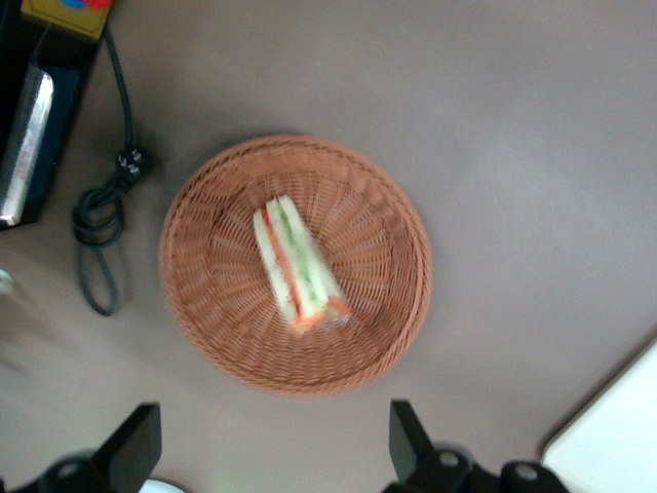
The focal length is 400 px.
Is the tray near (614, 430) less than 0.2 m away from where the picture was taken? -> nope
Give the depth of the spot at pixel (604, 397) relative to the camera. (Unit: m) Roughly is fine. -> 0.47 m
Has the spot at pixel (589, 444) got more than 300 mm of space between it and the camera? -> yep
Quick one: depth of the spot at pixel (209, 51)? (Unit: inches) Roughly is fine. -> 16 in
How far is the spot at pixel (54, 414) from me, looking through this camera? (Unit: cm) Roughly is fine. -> 54 cm
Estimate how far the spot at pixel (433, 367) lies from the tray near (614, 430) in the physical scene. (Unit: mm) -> 234 mm
